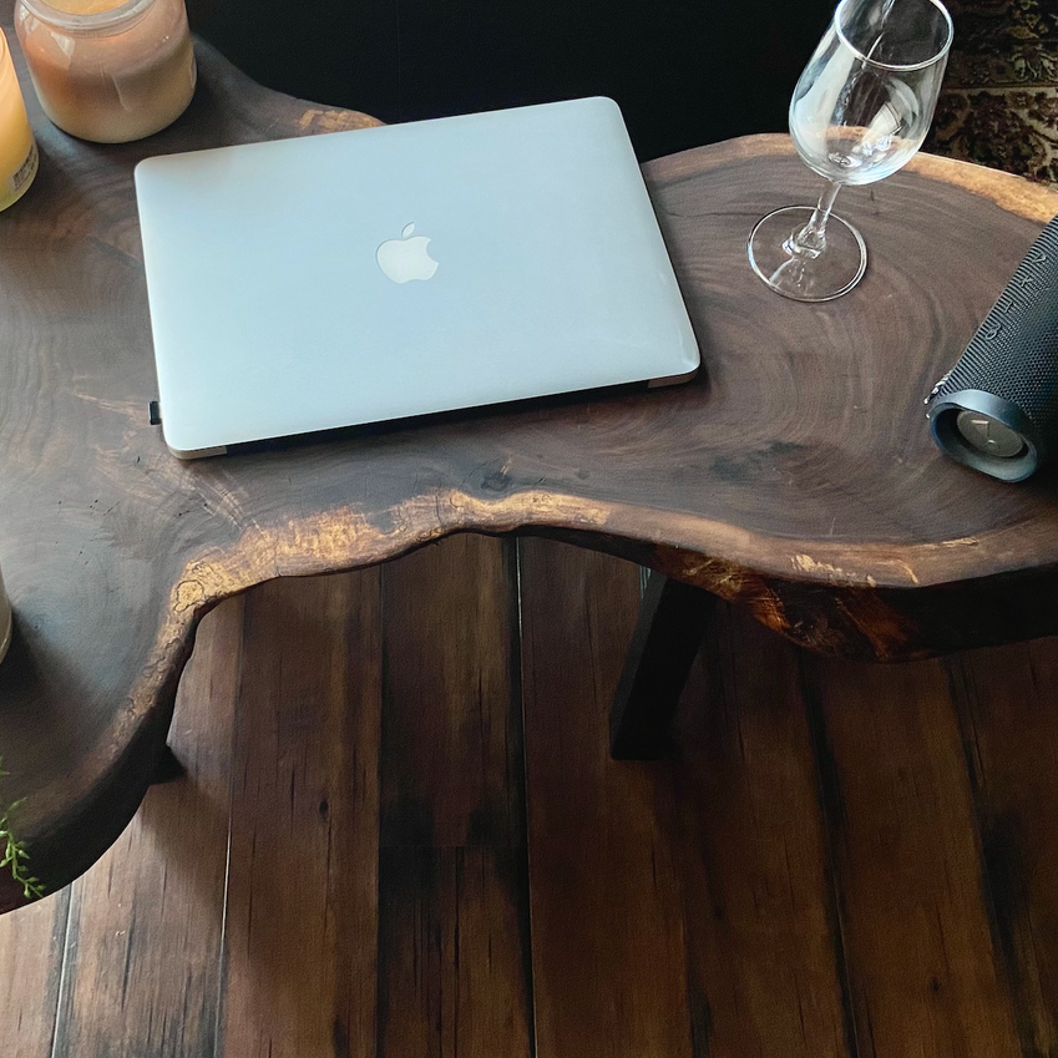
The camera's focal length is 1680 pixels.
Between pixel x=605, y=824 and pixel x=101, y=360, what's the distance in millimetres? Roughly is fine. 603 mm.
From the camera, how far is pixel x=763, y=208 in millimetres? Roughly is fine. 1067 mm.
Measure the empty wine glass at x=851, y=131 to the silver macbook laptop at x=401, y=276, straight line. [millimetres] Roughly is fine. 275 mm.
